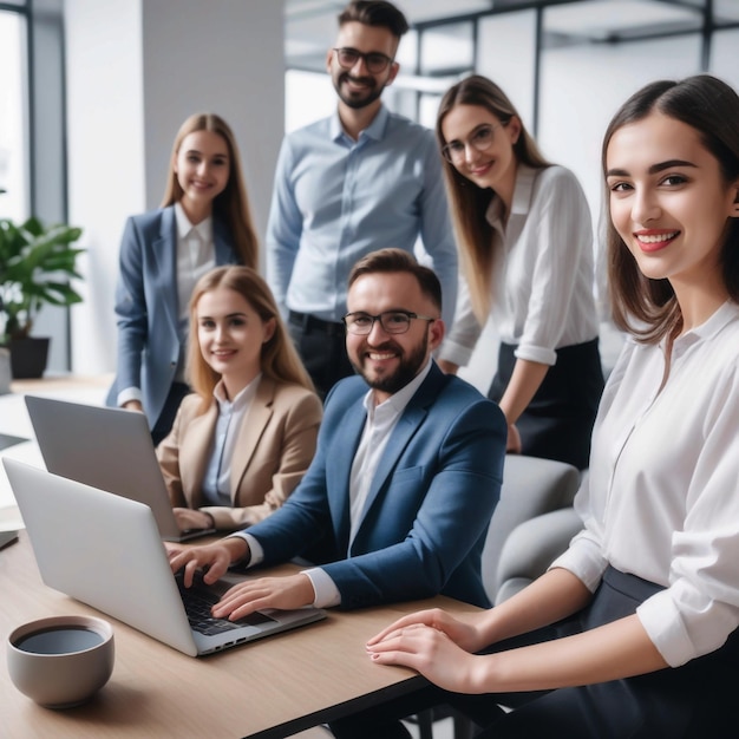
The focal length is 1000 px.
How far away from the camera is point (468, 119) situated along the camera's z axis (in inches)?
92.5

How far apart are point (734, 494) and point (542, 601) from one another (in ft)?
1.21

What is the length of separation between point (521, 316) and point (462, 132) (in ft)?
1.57

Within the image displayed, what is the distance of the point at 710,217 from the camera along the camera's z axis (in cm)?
124

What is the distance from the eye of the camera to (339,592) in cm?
145

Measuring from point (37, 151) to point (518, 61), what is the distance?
3725mm

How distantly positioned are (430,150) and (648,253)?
5.67 feet

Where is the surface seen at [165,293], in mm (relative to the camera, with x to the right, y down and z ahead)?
(-599, -224, 2955)

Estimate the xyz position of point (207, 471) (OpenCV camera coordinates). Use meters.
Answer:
(-0.36, 0.23, 2.24)

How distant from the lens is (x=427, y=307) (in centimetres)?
185

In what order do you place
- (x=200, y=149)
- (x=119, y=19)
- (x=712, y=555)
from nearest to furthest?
1. (x=712, y=555)
2. (x=200, y=149)
3. (x=119, y=19)

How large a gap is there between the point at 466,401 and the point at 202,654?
0.66 m

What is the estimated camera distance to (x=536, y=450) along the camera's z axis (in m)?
2.59

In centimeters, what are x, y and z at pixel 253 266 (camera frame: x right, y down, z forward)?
(-35, -31, 305)

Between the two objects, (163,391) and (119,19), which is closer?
(163,391)

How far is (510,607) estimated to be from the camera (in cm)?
141

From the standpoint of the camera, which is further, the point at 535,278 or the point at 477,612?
the point at 535,278

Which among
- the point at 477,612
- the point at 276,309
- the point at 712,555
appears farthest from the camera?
the point at 276,309

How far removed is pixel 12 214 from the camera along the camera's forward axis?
4.92 metres

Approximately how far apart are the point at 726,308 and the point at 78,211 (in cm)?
407

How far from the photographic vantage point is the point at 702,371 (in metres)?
1.27

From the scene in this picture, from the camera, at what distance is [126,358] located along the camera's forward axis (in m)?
3.00

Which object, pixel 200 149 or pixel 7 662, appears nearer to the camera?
pixel 7 662
